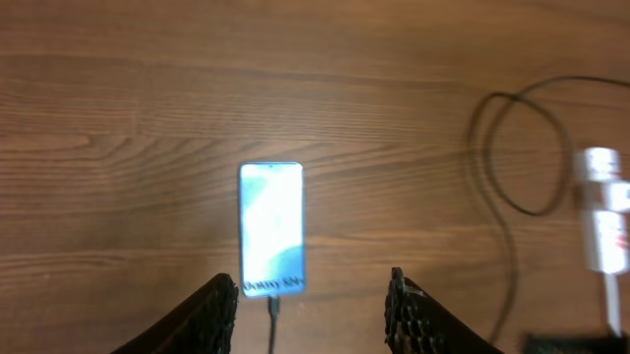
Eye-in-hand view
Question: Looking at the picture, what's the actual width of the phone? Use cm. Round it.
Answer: 8 cm

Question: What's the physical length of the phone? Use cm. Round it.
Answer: 16 cm

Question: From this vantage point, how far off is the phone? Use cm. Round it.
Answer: 39 cm

